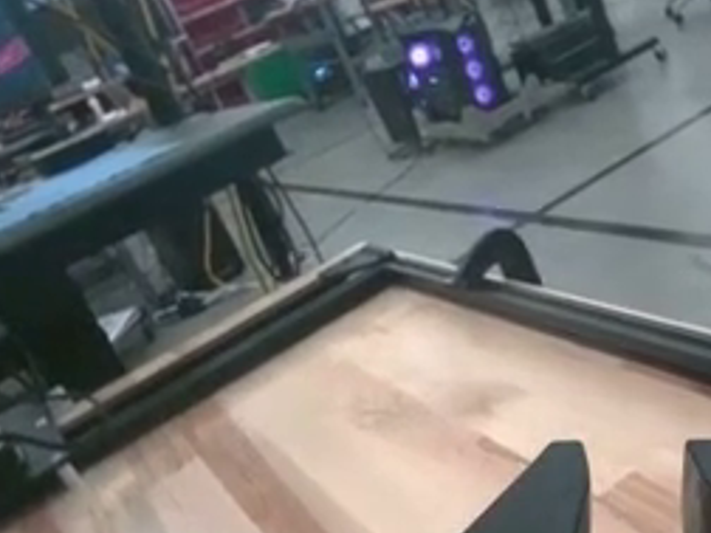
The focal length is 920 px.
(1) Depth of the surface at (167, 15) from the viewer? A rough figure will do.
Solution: 486 centimeters
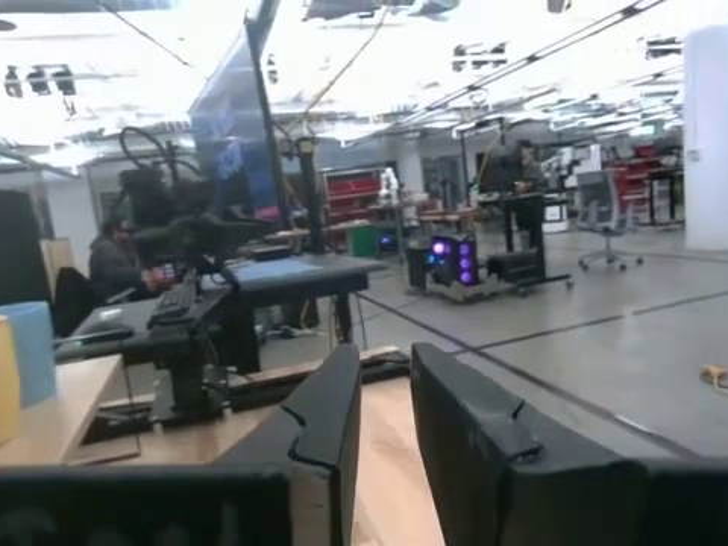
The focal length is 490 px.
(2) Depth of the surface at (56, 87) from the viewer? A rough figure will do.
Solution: 451 centimeters
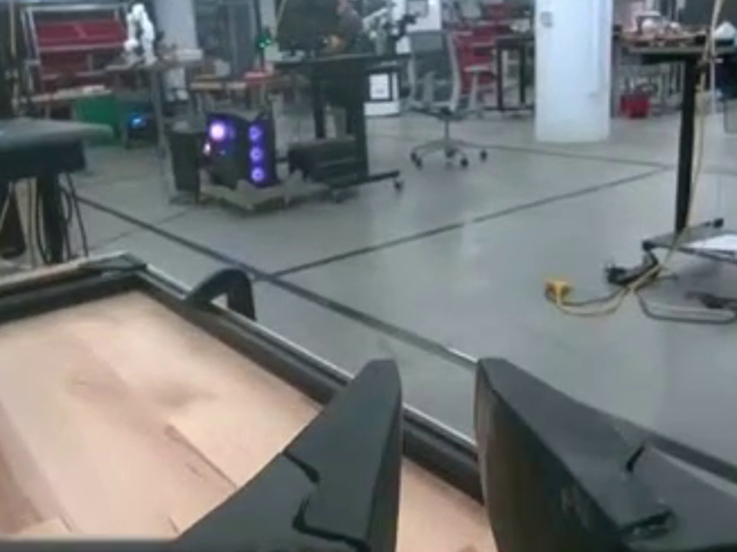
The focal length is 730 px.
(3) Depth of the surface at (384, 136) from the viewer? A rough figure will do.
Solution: 586 centimeters
